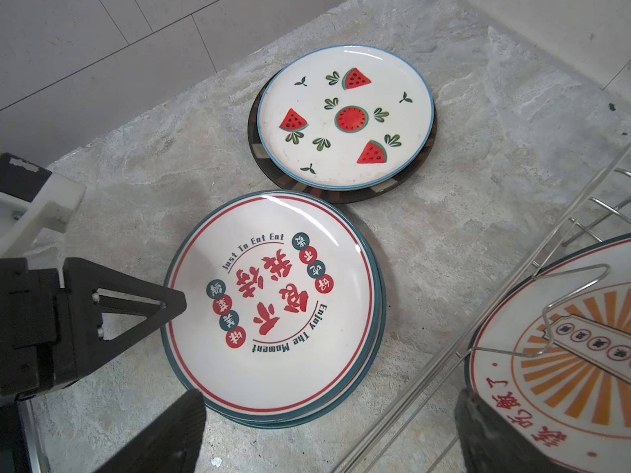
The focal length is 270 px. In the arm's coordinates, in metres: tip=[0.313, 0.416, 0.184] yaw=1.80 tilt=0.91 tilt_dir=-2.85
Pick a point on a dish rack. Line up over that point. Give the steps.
Dish rack: pixel (367, 450)
Spot straight below the gripper: (332, 396)
Gap right in the picture ≈ 0.027 m
Gap up in the picture ≈ -0.038 m
Picture right, in the arm's axes = (cos(yaw), sin(yaw)) = (cos(1.80), sin(1.80)) = (-0.227, 0.974)
Picture up, in the arm's axes = (-sin(yaw), cos(yaw)) = (-0.974, -0.227)
Move = gap right × picture right + gap up × picture up = 0.027 × (-0.227, 0.974) + (-0.038) × (-0.974, -0.227) = (0.031, 0.035) m
Goal = tip + move = (0.313, 0.416) + (0.031, 0.035) = (0.344, 0.451) m
Distance to move = √(0.031² + 0.035²) = 0.047 m
Lined up before moving (within 0.02 m)? 0.047 ≥ 0.02, so no
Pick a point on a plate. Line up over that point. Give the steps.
Plate: pixel (346, 107)
Spot straight below the gripper: (332, 396)
Gap right in the picture ≈ 0.023 m
Gap up in the picture ≈ 0.302 m
Picture right, in the arm's axes = (cos(yaw), sin(yaw)) = (cos(1.80), sin(1.80)) = (-0.227, 0.974)
Picture up, in the arm's axes = (-sin(yaw), cos(yaw)) = (-0.974, -0.227)
Move = gap right × picture right + gap up × picture up = 0.023 × (-0.227, 0.974) + 0.302 × (-0.974, -0.227) = (-0.299, -0.046) m
Goal = tip + move = (0.313, 0.416) + (-0.299, -0.046) = (0.014, 0.370) m
Distance to move = √((-0.299)² + (-0.046)²) = 0.303 m
Lined up before moving (within 0.02 m)? 0.303 ≥ 0.02, so no
